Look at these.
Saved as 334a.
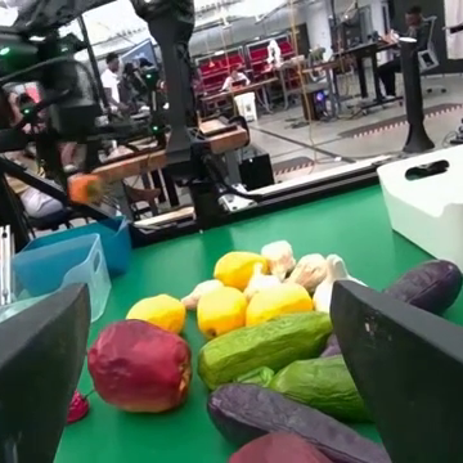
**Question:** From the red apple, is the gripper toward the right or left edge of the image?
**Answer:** right

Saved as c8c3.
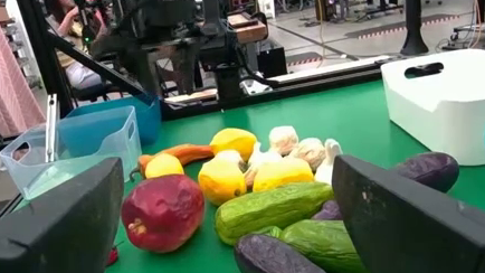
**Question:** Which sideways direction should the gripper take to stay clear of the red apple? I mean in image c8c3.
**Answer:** right

